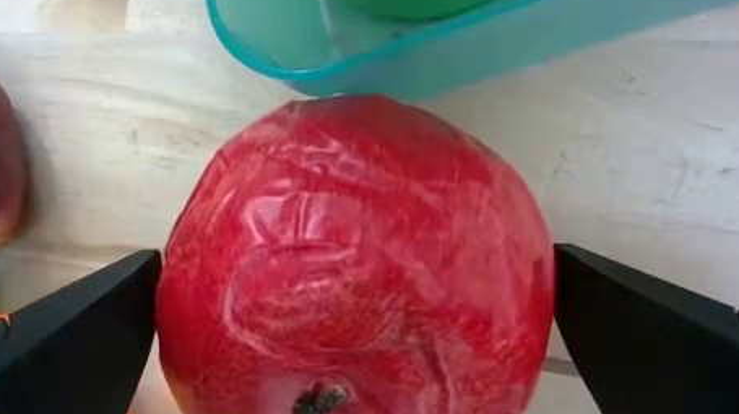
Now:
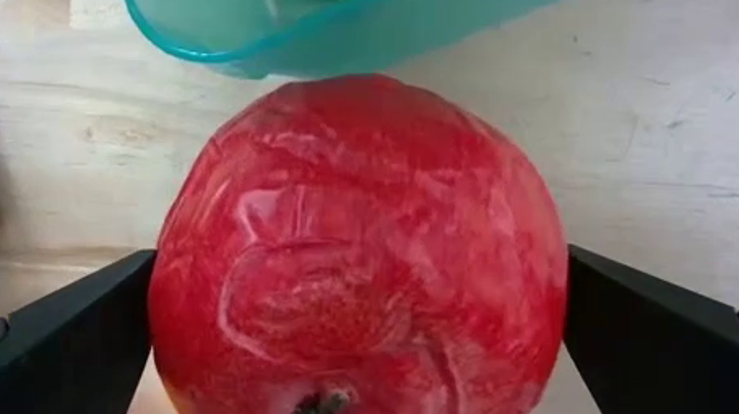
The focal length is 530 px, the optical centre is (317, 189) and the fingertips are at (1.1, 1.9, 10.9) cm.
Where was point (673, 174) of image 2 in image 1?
[721, 220]
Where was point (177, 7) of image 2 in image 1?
[255, 21]
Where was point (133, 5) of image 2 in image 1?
[217, 16]
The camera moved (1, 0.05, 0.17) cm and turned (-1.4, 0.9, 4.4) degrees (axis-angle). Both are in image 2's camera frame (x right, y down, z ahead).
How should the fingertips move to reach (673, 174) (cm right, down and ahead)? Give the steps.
Match in image 1: (721, 220)
Lens distortion: small
Without the rotation = (721, 220) rotated by (1.4, -0.9, -4.4) degrees = (709, 176)
Disparity in x = 709 - 673 = 36 px
Pixels from centre = 709 - 317 = 392 px
Depth = (focal length · move right - pixels from centre · move ahead) / disparity = (530 · 1 - 392 · 0.17) / 36 = (530 - 66.64) / 36 = 463.36 / 36 = 12.9 cm
Right of the camera = (x - centre x) · depth / focal length = (673 - 317) · 12.9 / 530 = 8.7 cm
Down from the camera = (y - centre y) · depth / focal length = (174 - 189) · 12.9 / 530 = -0.4 cm
Offset = (right, down, depth) - fingertips = (8.7, -0.4, 12.9) - (1.1, 1.9, 10.9) = (7.6, -2.3, 2.0) cm
Would closing now pinch that exact spot? no
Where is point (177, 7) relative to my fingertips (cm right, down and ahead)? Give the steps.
Match in image 1: (255, 21)
Lens distortion: small
Without the rotation = (255, 21) rotated by (1.4, -0.9, -4.4) degrees = (233, 12)
Disparity in x = 233 - 177 = 56 px
Pixels from centre = 233 - 317 = -84 px
Depth = (focal length · move right - pixels from centre · move ahead) / disparity = (530 · 1 - (-84) · 0.17) / 56 = (530 - (-14.28)) / 56 = 544.28 / 56 = 9.7 cm
Right of the camera = (x - centre x) · depth / focal length = (177 - 317) · 9.7 / 530 = -2.6 cm
Down from the camera = (y - centre y) · depth / focal length = (7 - 189) · 9.7 / 530 = -3.3 cm
Offset = (right, down, depth) - fingertips = (-2.6, -3.3, 9.7) - (1.1, 1.9, 10.9) = (-3.7, -5.2, -1.2) cm
Would closing now pinch that exact spot? no
